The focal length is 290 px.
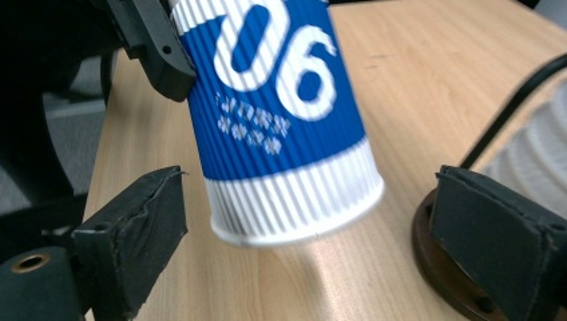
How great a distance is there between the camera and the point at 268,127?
0.312 feet

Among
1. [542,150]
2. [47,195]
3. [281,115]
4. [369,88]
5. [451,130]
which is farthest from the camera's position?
[47,195]

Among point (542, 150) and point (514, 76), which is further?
point (514, 76)

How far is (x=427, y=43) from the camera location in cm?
38.1

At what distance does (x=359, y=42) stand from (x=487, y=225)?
36.6 cm

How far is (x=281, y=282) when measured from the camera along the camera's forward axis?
0.189 meters

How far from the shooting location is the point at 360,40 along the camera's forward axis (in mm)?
385

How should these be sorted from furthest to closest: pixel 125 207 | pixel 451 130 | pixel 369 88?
1. pixel 369 88
2. pixel 451 130
3. pixel 125 207

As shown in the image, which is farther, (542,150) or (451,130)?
(451,130)

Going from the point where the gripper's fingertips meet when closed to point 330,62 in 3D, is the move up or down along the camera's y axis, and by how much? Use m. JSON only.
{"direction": "up", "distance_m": 0.040}

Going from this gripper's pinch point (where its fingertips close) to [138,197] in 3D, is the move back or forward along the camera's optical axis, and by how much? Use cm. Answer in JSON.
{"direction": "back", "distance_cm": 4.3}

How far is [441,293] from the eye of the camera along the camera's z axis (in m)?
0.182

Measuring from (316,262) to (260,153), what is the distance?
127mm

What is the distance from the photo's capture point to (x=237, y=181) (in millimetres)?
101

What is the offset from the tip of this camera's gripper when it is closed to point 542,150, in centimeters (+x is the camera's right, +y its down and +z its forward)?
(10.2, -1.1, 1.1)

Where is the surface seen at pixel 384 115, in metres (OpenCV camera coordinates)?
(0.102, -0.045, 0.291)

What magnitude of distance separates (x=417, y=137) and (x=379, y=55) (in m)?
0.142

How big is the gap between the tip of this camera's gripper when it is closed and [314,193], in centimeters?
1.6

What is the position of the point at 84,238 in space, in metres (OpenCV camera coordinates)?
(-0.037, 0.015, 0.054)

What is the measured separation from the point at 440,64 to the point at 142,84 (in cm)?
35.0

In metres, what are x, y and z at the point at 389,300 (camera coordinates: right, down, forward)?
(0.067, 0.088, 0.182)

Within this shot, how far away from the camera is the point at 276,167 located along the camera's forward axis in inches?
3.79

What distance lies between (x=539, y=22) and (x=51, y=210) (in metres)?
0.728

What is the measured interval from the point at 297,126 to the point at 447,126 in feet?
0.800

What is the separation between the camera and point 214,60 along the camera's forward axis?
0.095 m

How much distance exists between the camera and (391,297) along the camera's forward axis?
18.3 centimetres
